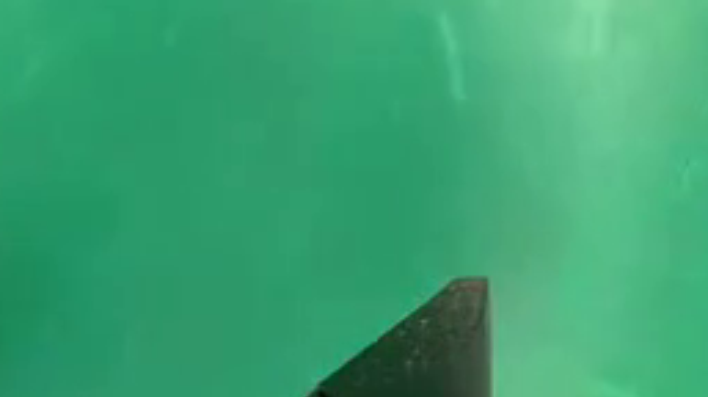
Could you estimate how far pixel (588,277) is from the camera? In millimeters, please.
299

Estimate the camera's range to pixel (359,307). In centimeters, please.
31

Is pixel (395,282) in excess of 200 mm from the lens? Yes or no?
Yes.

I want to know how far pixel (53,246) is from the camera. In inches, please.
12

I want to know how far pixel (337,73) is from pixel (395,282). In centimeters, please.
7

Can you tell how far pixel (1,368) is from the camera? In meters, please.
0.32

